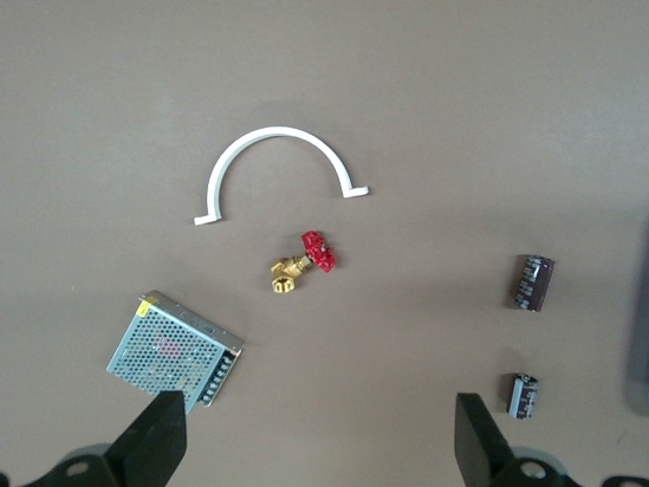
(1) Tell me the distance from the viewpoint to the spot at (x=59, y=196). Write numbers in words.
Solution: twenty-two inches
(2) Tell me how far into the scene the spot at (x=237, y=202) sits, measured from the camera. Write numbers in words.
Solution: twenty-one inches
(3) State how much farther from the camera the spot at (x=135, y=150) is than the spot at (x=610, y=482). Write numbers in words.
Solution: eighteen inches
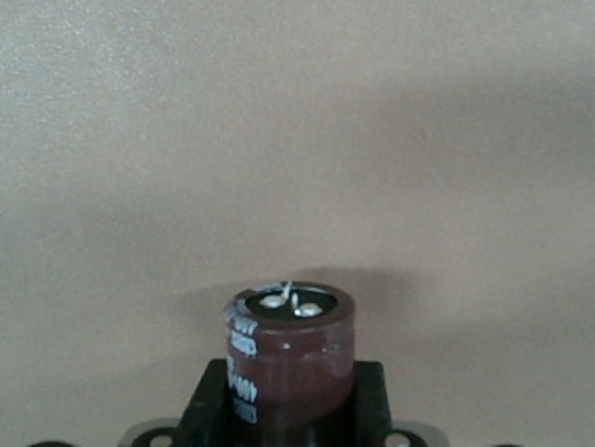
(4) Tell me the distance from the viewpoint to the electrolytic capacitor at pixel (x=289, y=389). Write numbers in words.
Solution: five inches
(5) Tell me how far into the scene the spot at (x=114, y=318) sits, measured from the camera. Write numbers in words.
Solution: seven inches
